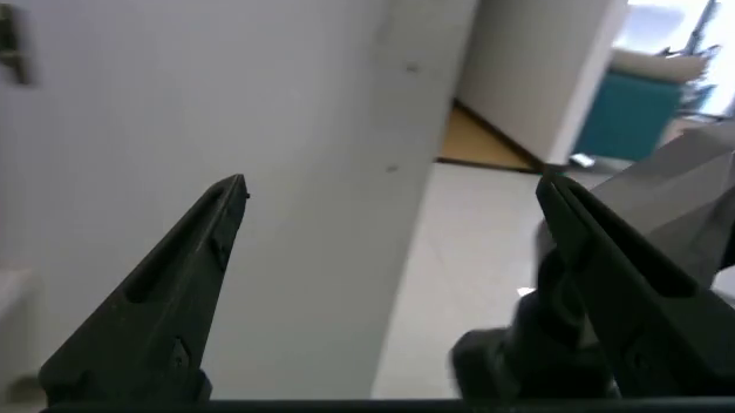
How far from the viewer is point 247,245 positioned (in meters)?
0.441

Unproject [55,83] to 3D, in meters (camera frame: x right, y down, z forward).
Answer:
(-0.269, -0.106, 0.325)

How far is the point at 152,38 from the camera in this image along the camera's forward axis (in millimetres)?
331

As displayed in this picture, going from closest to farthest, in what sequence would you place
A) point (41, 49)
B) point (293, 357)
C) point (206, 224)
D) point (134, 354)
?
point (134, 354)
point (206, 224)
point (41, 49)
point (293, 357)

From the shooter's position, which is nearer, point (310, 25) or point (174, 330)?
point (174, 330)

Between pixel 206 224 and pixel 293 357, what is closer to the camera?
pixel 206 224

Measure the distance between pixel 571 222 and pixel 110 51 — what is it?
381mm

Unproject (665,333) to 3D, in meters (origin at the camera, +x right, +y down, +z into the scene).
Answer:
(0.057, 0.025, 0.073)

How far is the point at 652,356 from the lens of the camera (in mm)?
77

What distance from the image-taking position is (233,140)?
0.386 m

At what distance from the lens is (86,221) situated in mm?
381

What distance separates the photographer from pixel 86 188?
1.207ft

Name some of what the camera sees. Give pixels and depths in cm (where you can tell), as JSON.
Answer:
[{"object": "floor", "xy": [464, 264]}, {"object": "white panel", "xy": [287, 100], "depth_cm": 38.3}]

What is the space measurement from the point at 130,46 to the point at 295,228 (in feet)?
0.777

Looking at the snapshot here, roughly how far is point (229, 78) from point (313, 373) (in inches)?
16.72

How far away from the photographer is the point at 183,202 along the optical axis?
0.399 m

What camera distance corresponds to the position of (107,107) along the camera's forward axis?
0.343m

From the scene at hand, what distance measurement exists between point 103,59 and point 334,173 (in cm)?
23.5
